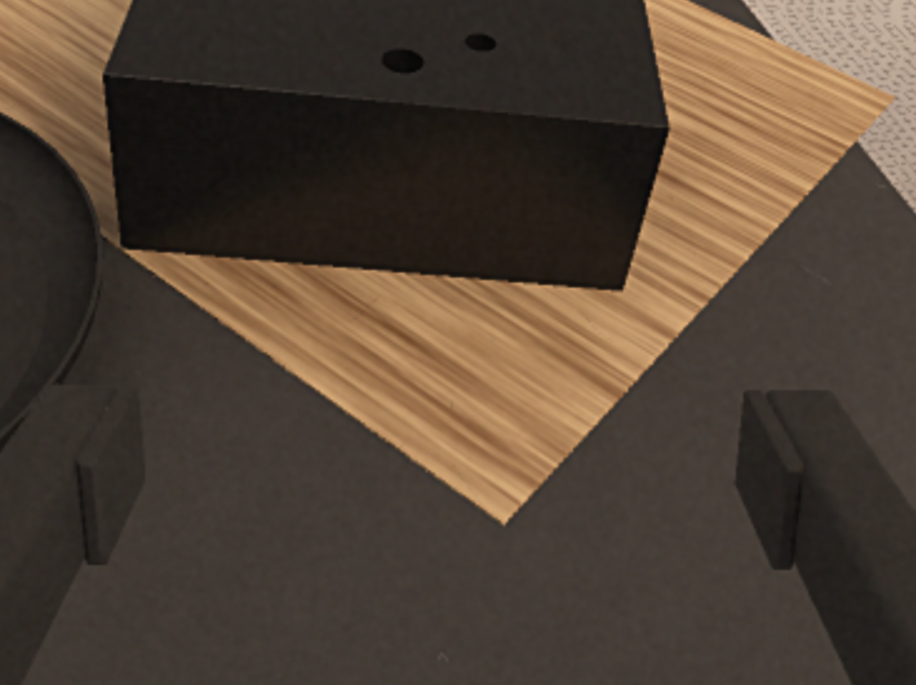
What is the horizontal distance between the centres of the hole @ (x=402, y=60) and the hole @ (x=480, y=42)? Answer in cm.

3.2 centimeters.

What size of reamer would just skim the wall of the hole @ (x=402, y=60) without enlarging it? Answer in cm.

1.5 centimeters.

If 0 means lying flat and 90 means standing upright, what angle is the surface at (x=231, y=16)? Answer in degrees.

0°.

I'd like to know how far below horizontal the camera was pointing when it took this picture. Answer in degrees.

47°.

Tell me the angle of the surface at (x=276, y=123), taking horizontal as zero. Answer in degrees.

90°.

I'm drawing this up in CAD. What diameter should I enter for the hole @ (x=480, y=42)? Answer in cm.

1.2 centimeters.

